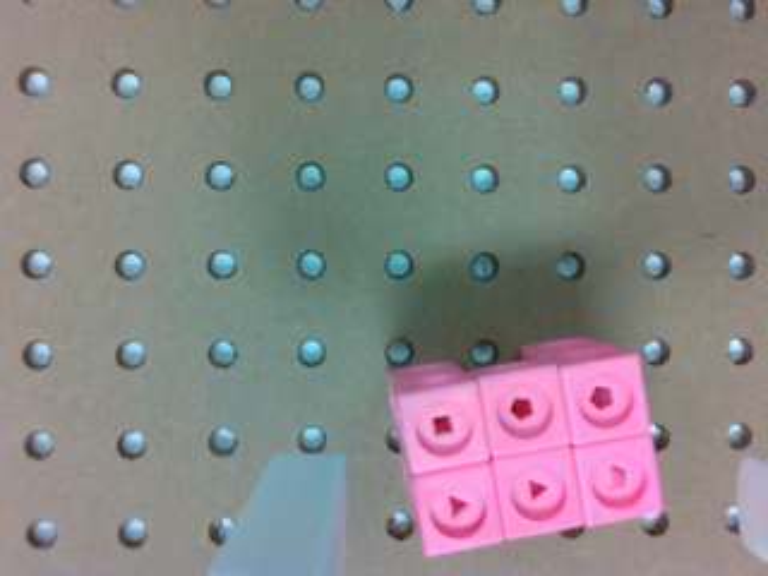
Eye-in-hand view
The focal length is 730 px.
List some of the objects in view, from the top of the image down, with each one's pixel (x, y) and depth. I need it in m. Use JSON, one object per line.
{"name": "pink plastic block", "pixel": [560, 351], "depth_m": 0.198}
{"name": "pink plastic block", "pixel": [603, 392], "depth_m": 0.180}
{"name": "pink plastic block", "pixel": [524, 409], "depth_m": 0.182}
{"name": "pink plastic block", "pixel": [438, 411], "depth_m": 0.175}
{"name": "pink plastic block", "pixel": [618, 481], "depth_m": 0.182}
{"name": "pink plastic block", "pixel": [538, 493], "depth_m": 0.178}
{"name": "pink plastic block", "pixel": [457, 510], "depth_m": 0.176}

